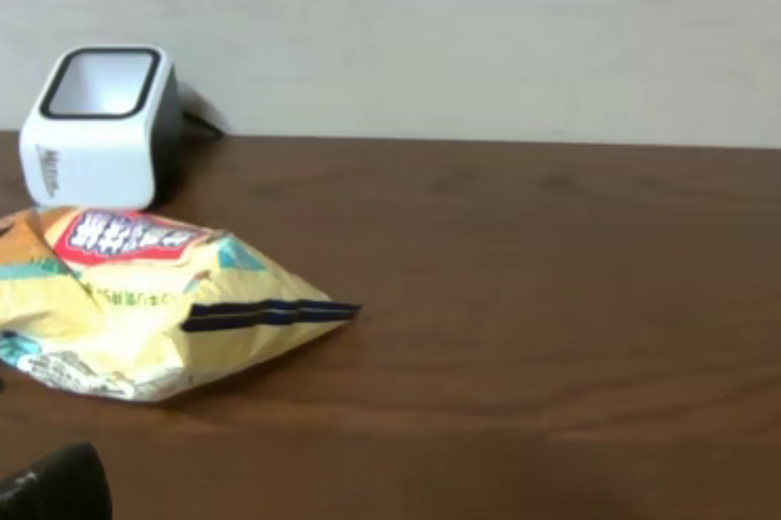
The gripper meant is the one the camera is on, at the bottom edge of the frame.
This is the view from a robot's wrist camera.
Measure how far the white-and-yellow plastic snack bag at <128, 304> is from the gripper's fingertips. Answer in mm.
276 millimeters.
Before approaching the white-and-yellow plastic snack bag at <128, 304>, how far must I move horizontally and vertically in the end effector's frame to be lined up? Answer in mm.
152 millimeters left, 87 millimeters down.
